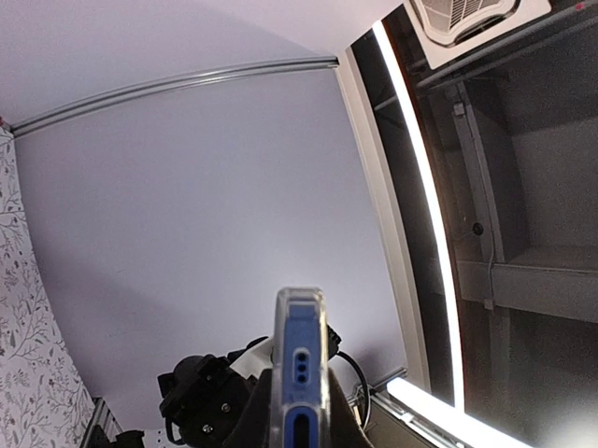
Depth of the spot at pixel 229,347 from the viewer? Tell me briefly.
Depth: 0.79 meters.

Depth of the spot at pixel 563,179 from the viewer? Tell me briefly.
Depth: 1.81 meters.

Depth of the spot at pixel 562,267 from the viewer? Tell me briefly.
Depth: 1.59 meters.

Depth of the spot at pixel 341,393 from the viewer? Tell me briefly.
Depth: 0.08 meters.

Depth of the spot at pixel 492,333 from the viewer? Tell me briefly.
Depth: 2.32 meters.

